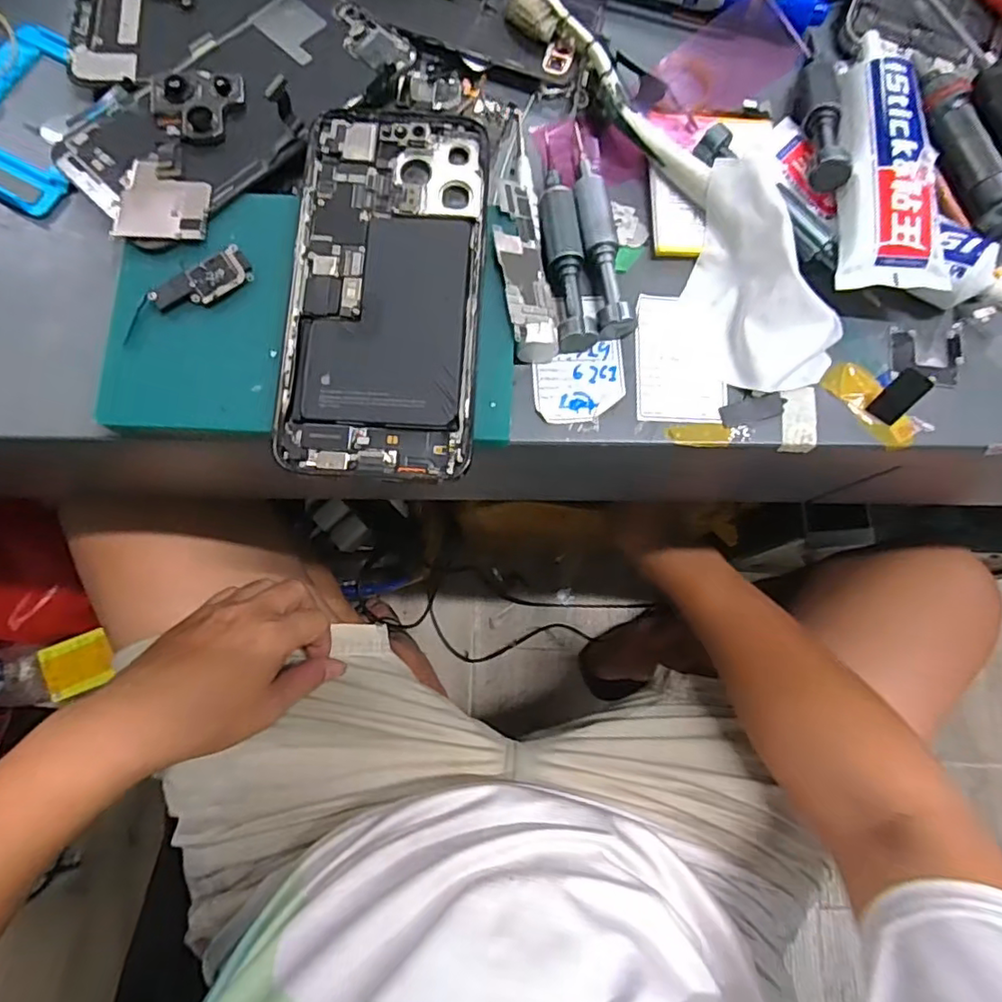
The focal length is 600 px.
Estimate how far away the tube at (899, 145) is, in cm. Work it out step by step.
Edge pixels: (873, 30), (867, 288)
Real size across the view ≈ 11.5 cm
Size in pixels = √((873 - 867)² + (288 - 30)²) = 258 px
Depth = focal length · real size / size in pixels = 600 · 11.5 / 258 = 26.7 cm
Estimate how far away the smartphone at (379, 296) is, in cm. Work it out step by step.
Edge pixels: (396, 111), (370, 474)
Real size across the view ≈ 14.9 cm
Size in pixels = √((396 - 370)² + (474 - 111)²) = 364 px
Depth = focal length · real size / size in pixels = 600 · 14.9 / 364 = 24.6 cm
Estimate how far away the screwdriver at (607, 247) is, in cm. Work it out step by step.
Edge pixels: (589, 153), (626, 336)
Real size across the view ≈ 8.3 cm
Size in pixels = √((626 - 589)² + (336 - 153)²) = 187 px
Depth = focal length · real size / size in pixels = 600 · 8.3 / 187 = 26.6 cm
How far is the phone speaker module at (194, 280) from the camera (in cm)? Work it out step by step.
Edge pixels: (157, 310), (248, 260)
Real size across the view ≈ 4.3 cm
Size in pixels = √((248 - 157)² + (310 - 260)²) = 104 px
Depth = focal length · real size / size in pixels = 600 · 4.3 / 104 = 24.8 cm
